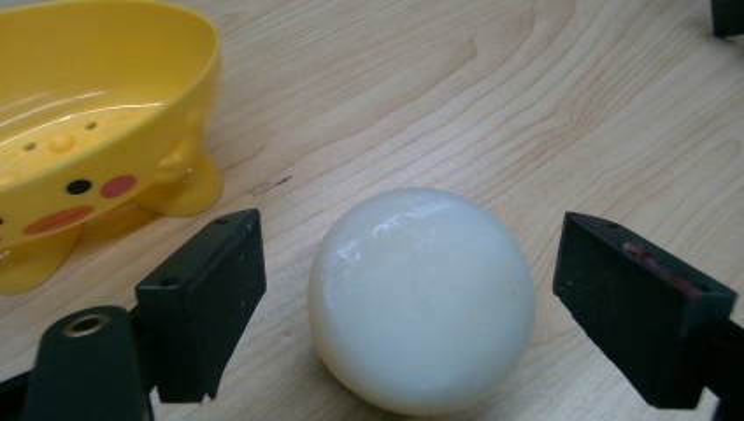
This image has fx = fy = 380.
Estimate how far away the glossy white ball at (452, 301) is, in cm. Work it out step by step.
Actual size ≈ 6.2 cm
Opposite edges: (307, 301), (534, 301)
Size in pixels = 534 - 307 = 227 px
Distance from the camera = focal length · actual size / size in pixels = 380 · 6.2 / 227 = 10.4 cm
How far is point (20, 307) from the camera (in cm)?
13.1
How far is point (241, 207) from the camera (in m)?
0.155
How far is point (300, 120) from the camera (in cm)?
17.9
